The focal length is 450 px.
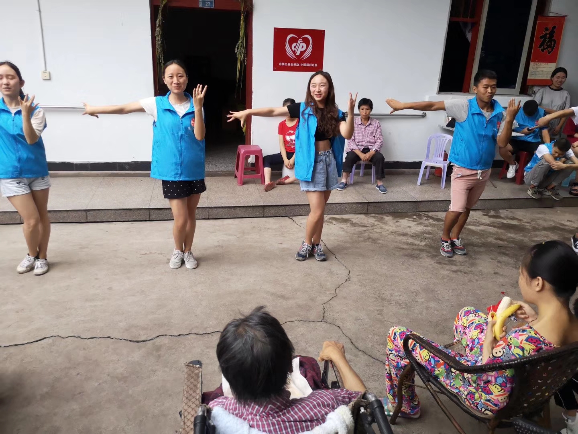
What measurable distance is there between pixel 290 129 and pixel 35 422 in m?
4.05

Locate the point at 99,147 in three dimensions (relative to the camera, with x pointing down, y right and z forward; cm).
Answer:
(-85, -233, 559)

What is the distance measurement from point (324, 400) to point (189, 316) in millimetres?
1831

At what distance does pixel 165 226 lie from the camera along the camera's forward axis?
4.52 metres

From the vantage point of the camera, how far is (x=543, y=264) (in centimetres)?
163

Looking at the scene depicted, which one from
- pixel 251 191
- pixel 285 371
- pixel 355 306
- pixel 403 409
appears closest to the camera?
pixel 285 371

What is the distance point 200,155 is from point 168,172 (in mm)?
265

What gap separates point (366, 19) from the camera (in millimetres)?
5750

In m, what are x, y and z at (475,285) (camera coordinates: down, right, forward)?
(0.54, 1.48, 3.60)

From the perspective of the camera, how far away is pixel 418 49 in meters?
6.01

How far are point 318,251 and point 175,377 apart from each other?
1817 mm

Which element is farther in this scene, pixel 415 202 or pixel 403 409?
pixel 415 202

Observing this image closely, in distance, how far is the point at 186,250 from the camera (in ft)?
12.1

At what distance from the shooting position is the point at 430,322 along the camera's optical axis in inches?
119

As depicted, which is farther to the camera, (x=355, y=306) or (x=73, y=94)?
(x=73, y=94)

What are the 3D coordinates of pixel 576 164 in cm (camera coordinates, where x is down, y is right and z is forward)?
(-47, 255, 404)

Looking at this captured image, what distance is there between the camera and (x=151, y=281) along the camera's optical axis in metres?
3.42

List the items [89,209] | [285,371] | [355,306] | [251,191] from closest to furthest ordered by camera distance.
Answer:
[285,371] → [355,306] → [89,209] → [251,191]

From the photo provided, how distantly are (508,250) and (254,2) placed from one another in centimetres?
397

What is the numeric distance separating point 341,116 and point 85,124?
11.3 feet

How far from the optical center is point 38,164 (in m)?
3.21

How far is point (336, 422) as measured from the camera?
1.25 meters

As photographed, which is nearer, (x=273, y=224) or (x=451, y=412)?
(x=451, y=412)
